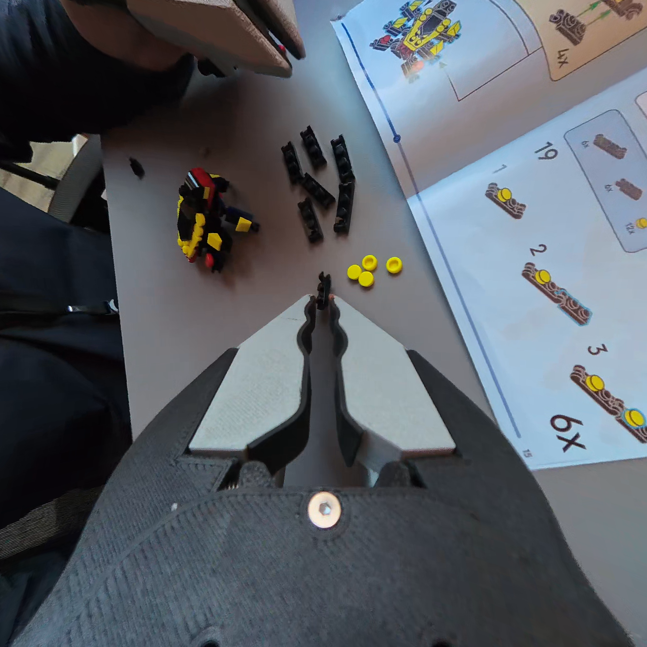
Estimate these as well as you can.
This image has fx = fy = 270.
Q1. distance from camera to the surface at (619, 451)?
Options: 9.8 cm | 5.0 cm
A1. 9.8 cm

Q2. From the camera, how far is the surface at (220, 227)?
Options: 7.3 cm | 18.5 cm | 11.6 cm | 4.6 cm
A2. 18.5 cm

Q3. Compare the depth of the surface at (309, 307) and the surface at (312, 213). Which is farther?
Options: the surface at (309, 307) | the surface at (312, 213)
A3. the surface at (312, 213)

Q4. Tell me the distance from the camera to the surface at (586, 537).
Options: 54.9 cm | 31.1 cm | 10.0 cm | 17.6 cm
A4. 10.0 cm

Q5. Which object has the greater depth, the surface at (643, 364) or the surface at (199, 61)?
Options: the surface at (643, 364) | the surface at (199, 61)
A5. the surface at (199, 61)

Q6. What distance is there between the surface at (220, 227) and the surface at (643, 364)?
Options: 40.8 cm | 22.0 cm
A6. 22.0 cm

Q7. Please estimate how far the surface at (312, 213) lies from the surface at (199, 61).
Options: 15.2 cm | 21.8 cm
A7. 15.2 cm

Q8. Measure the straight-line distance from the surface at (619, 451) to the surface at (309, 307).
Options: 19.3 cm | 12.8 cm | 44.4 cm | 29.3 cm
A8. 12.8 cm

